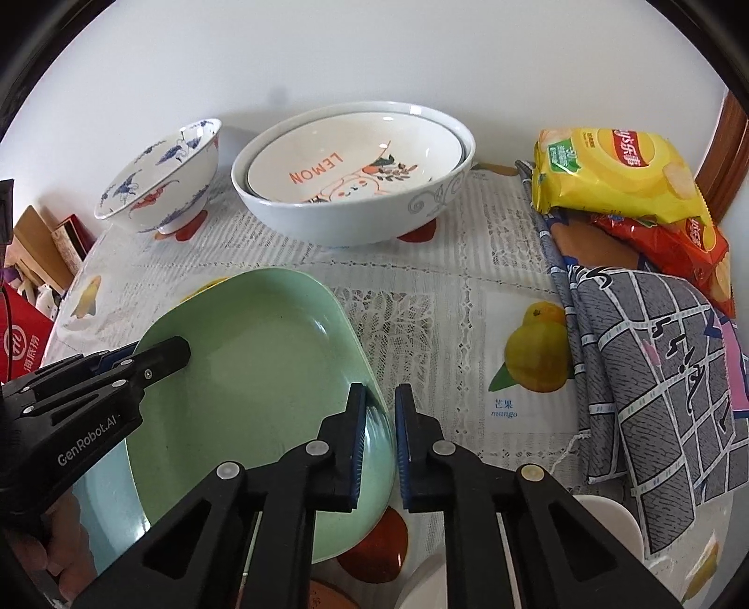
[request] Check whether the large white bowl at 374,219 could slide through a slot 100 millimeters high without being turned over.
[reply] Yes
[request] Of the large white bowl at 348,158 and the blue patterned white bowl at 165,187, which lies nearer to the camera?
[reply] blue patterned white bowl
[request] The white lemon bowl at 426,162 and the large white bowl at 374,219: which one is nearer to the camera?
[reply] large white bowl
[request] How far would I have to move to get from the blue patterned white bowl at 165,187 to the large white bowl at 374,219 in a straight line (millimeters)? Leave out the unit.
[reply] 204
